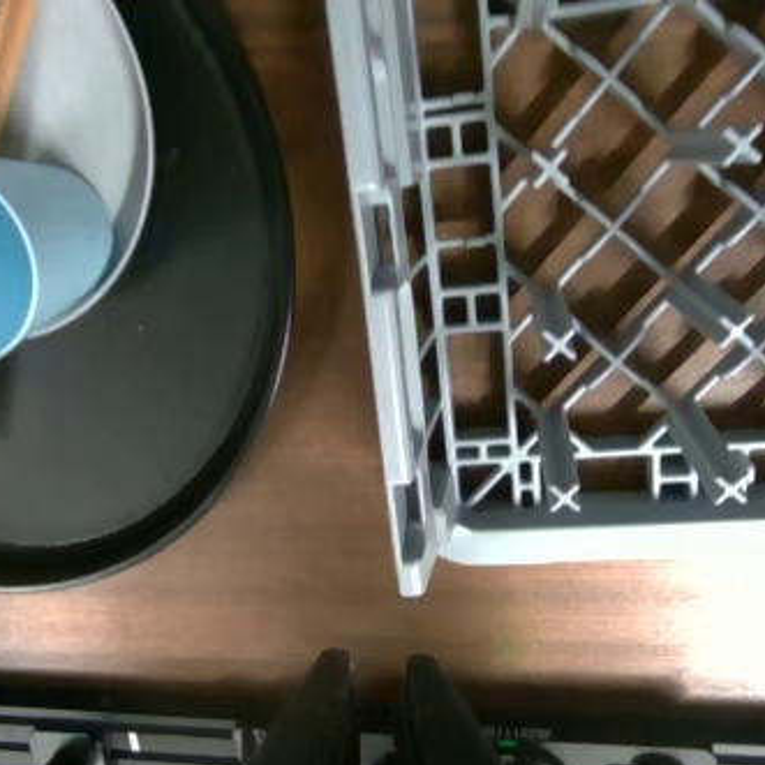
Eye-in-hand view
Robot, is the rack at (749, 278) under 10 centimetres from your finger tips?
No.
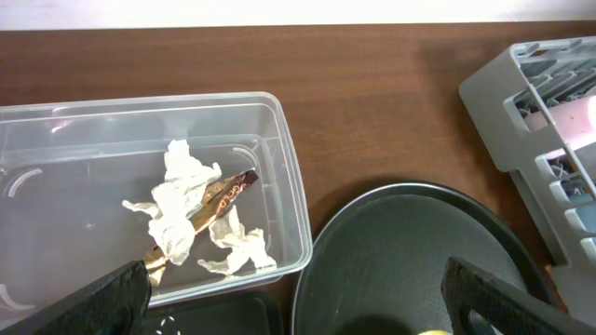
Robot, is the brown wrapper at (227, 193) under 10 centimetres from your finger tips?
No.
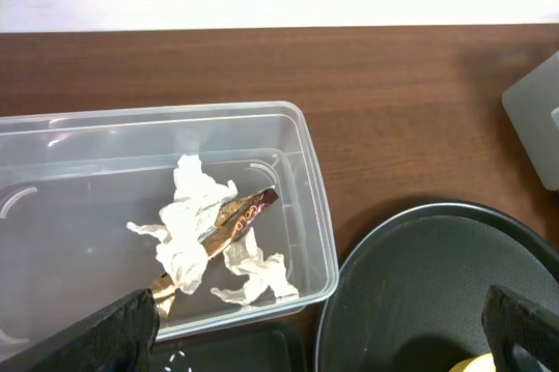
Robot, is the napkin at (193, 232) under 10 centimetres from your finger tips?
No.
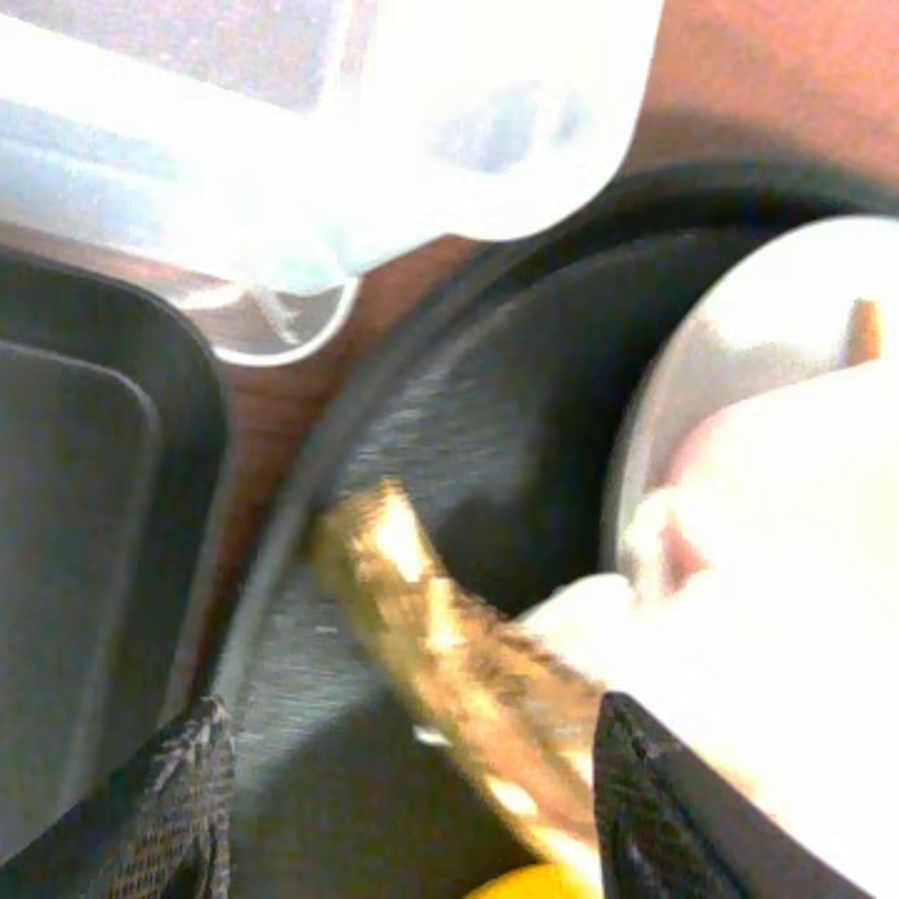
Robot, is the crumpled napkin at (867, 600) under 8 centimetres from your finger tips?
No.
